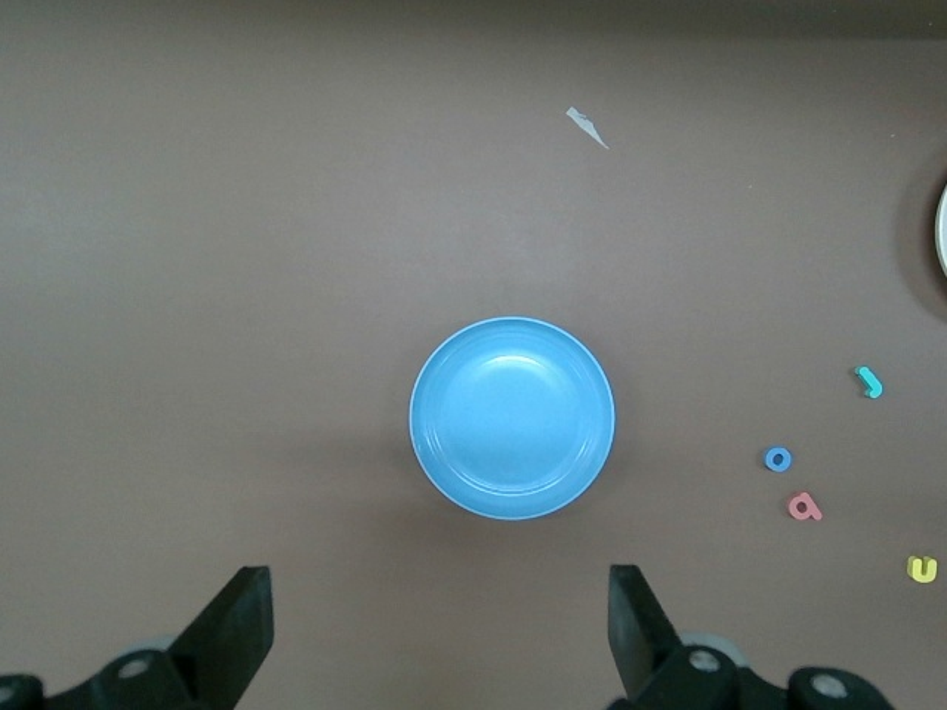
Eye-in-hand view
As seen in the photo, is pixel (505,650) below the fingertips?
Yes.

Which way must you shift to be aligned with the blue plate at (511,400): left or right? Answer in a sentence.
The blue plate lies to the gripper's right.

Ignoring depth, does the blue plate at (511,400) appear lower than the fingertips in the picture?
No.

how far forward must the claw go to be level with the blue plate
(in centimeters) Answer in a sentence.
The along-axis distance from the fingertips to the blue plate works out to 40.4 centimeters.

